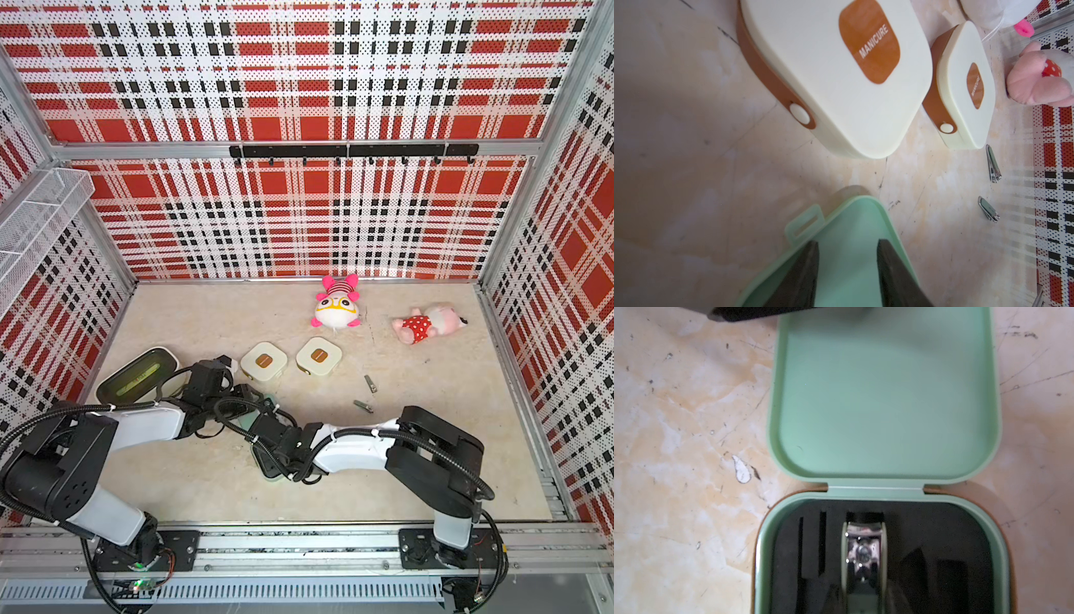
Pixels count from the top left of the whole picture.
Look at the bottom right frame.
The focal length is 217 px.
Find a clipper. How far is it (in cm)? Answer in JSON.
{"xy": [864, 553], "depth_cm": 9.1}
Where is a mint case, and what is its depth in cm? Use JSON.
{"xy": [881, 398], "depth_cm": 11.2}
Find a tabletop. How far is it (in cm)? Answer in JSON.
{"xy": [652, 423], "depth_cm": 13.4}
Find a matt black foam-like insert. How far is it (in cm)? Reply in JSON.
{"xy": [945, 529], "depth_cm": 9.9}
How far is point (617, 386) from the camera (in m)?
0.139
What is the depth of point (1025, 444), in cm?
10.7
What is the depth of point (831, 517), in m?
0.102
